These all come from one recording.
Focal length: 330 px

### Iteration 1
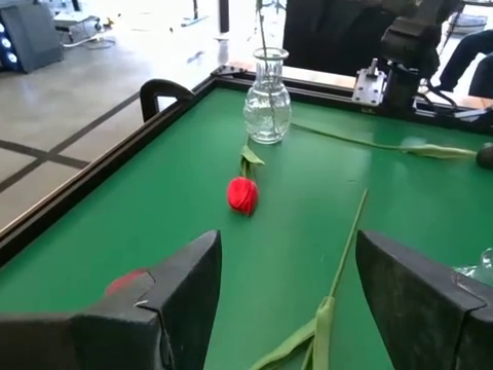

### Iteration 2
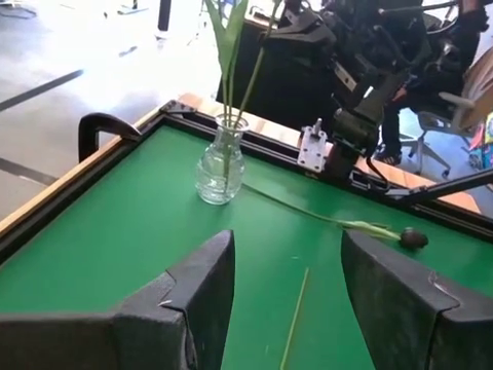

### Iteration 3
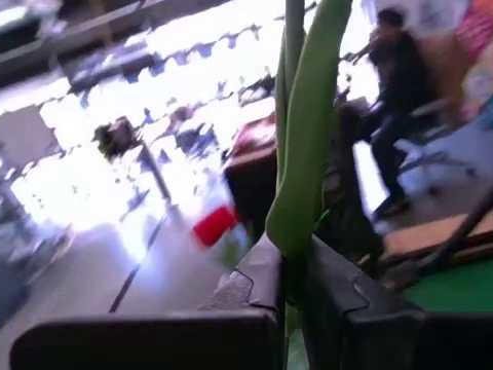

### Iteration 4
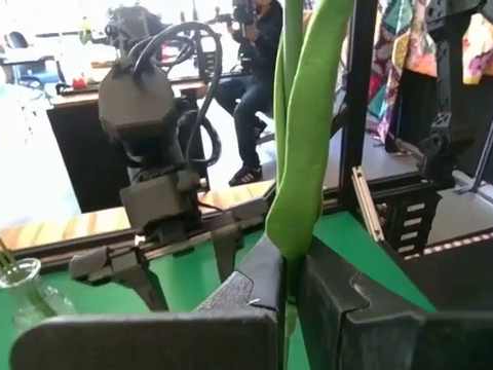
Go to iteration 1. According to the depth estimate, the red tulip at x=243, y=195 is 39.1 centimeters from the camera.
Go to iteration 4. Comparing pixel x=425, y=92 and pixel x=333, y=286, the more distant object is pixel x=425, y=92.
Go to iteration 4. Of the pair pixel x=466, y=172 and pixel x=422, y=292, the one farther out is pixel x=466, y=172.
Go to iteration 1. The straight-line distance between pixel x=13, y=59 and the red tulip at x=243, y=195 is 341.4 centimeters.
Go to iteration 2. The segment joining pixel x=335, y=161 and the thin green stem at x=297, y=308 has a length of 32.3 centimeters.
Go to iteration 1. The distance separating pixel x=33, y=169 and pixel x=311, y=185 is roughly 194.7 centimeters.
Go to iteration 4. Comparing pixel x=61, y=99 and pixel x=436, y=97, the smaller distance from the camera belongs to pixel x=61, y=99.
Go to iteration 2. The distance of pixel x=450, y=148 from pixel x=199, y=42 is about 295.3 centimeters.
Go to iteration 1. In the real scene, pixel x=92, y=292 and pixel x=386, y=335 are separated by 30.1 centimeters, point to point.
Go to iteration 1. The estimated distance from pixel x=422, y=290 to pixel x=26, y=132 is 264.3 centimeters.
